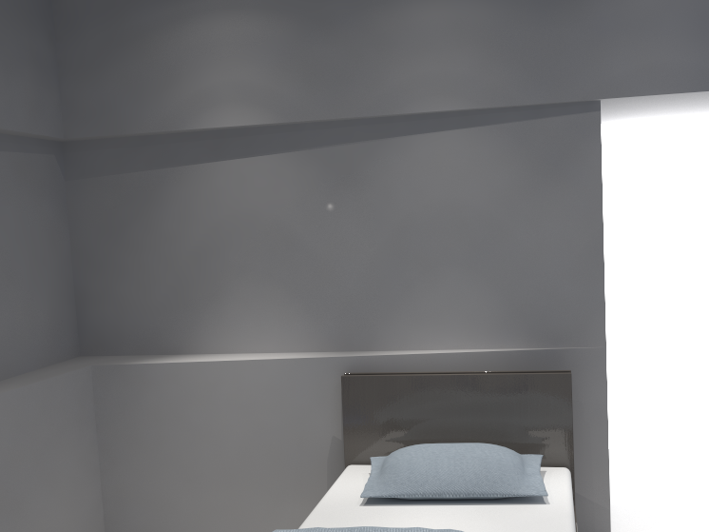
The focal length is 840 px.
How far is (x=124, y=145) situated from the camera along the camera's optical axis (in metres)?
4.26

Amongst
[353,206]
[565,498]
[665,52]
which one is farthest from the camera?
[353,206]

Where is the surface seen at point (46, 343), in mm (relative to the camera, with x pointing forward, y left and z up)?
(4107, 1497, -375)

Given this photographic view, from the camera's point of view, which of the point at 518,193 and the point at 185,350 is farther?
the point at 185,350

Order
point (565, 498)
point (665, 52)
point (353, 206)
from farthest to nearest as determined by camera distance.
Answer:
point (353, 206), point (665, 52), point (565, 498)

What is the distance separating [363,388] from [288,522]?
777 mm

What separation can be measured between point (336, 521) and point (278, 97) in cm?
196

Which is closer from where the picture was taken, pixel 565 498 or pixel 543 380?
pixel 565 498

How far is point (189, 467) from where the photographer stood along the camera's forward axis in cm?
404

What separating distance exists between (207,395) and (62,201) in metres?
1.26

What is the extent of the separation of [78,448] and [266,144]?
5.54 ft

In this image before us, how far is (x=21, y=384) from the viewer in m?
3.63

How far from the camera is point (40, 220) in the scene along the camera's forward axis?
4.11 m

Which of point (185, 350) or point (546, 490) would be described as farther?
point (185, 350)

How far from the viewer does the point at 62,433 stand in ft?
12.6

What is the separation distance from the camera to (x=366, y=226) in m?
4.00

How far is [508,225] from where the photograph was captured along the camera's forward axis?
386 cm

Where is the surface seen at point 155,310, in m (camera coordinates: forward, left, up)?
(4.28, 1.01, -0.23)

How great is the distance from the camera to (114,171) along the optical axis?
4278 millimetres

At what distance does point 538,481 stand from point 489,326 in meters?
0.86

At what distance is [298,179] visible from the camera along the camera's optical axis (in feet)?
13.3

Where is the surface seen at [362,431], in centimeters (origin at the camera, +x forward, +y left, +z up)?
(383, -4, -76)

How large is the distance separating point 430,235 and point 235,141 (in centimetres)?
105
